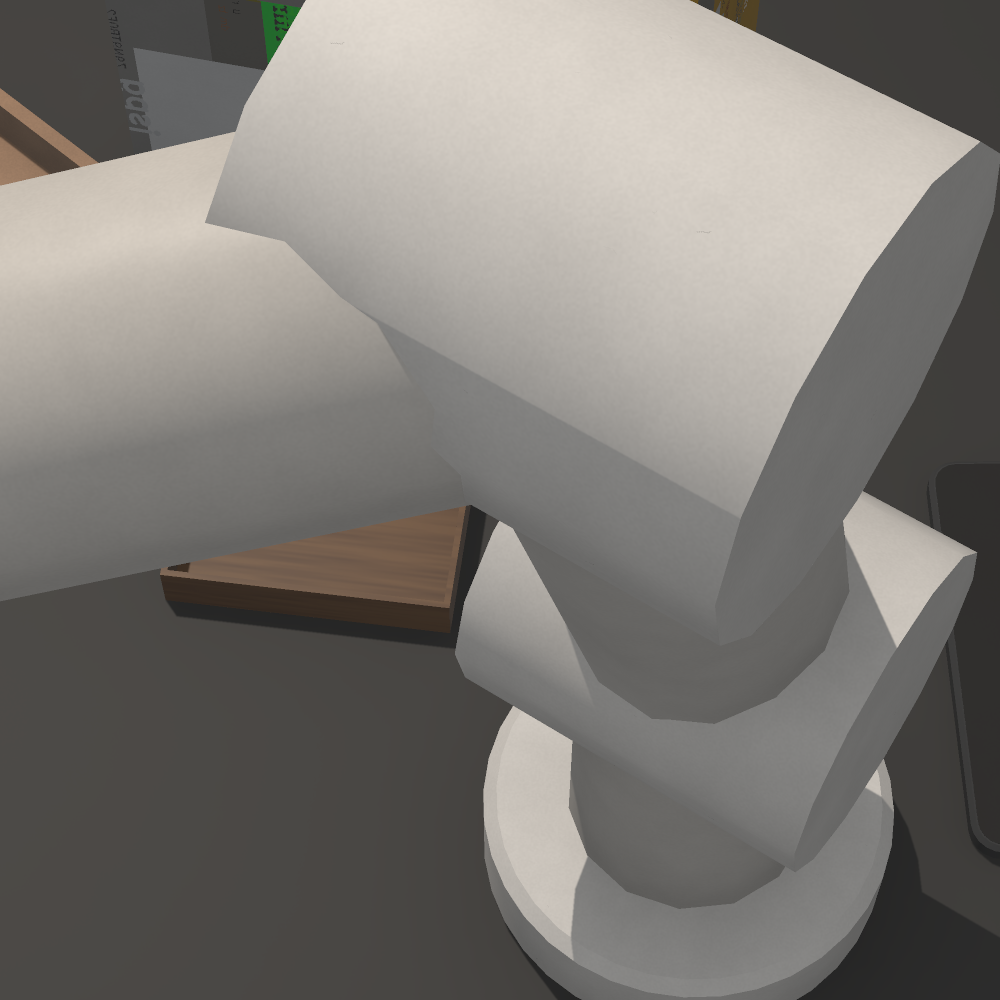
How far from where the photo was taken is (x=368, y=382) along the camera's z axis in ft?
1.377

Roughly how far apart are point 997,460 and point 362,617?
225mm

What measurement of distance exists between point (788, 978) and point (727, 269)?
405mm

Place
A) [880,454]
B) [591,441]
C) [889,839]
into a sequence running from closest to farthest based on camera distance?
1. [591,441]
2. [880,454]
3. [889,839]

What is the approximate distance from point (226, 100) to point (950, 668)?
30.6 cm

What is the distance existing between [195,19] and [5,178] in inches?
5.54

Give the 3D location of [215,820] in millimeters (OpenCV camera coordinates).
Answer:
(-90, 101, 813)

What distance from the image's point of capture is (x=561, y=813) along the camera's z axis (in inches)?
30.55

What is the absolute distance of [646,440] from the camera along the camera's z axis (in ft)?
1.311

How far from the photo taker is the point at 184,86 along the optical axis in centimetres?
86.5

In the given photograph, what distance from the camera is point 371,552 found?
860 mm

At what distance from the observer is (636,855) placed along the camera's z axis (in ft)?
2.423

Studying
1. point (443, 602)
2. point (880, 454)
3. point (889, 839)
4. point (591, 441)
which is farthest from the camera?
point (443, 602)

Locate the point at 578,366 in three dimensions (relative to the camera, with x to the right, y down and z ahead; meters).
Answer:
(0.012, -0.021, 0.402)

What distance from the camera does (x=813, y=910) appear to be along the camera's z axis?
76.0 cm

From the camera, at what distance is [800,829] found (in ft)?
2.096

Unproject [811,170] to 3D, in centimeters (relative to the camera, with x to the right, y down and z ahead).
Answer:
(4.8, -5.1, 39.8)

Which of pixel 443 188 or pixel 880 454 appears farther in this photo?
pixel 880 454

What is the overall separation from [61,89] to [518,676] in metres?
0.400

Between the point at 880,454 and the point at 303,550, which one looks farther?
the point at 303,550

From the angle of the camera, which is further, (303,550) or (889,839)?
(303,550)

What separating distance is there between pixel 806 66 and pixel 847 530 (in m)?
0.241

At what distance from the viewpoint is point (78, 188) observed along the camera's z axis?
439 mm
